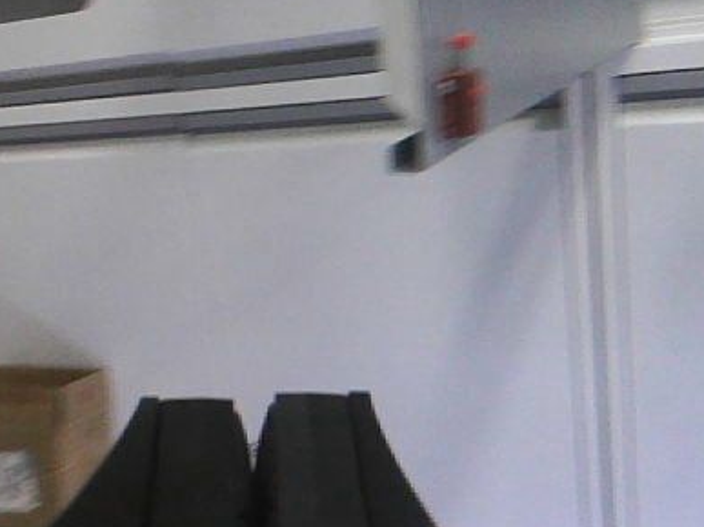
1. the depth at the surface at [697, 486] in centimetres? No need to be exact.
about 103 cm
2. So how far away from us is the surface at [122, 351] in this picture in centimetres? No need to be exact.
about 128 cm
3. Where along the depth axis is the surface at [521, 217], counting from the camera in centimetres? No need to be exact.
about 99 cm
